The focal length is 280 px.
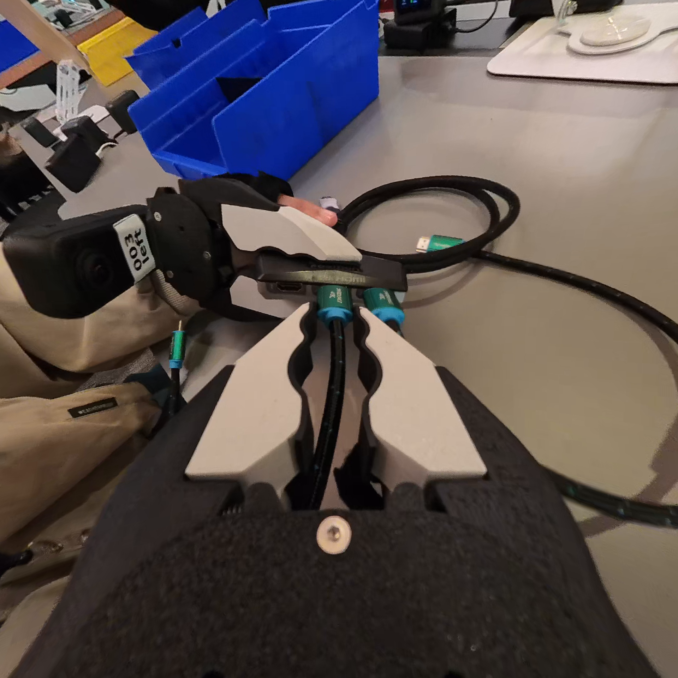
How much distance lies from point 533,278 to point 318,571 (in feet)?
0.793

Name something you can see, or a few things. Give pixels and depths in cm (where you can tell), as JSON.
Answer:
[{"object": "HDMI switch", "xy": [381, 273], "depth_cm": 17.1}, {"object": "grey table", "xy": [513, 154], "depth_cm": 28.7}, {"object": "white mat", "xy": [587, 55], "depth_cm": 32.9}, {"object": "loose green plug", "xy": [440, 244]}, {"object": "blue bin", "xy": [256, 91], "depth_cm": 28.7}, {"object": "port", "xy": [290, 288], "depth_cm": 16.9}]

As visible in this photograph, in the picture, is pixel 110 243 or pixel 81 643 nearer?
pixel 81 643

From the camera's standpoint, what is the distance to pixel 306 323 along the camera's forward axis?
0.396 ft

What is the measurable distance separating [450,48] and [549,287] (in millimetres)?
471

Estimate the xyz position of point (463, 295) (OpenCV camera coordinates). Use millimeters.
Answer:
(98, -34, 224)

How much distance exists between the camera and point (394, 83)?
431 mm

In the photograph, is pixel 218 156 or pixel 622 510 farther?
pixel 218 156

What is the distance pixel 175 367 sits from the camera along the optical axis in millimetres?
242

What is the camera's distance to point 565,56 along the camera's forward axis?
340mm

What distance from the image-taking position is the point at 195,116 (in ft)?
1.396

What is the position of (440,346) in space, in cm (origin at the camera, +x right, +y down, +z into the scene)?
(7.5, 0.5, 20.9)

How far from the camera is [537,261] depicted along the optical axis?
8.71 inches

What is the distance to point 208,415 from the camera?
7.7cm

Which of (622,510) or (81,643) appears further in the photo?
(622,510)

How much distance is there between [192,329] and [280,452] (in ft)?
0.852

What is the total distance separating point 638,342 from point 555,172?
0.581 ft

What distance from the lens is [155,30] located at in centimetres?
102.3
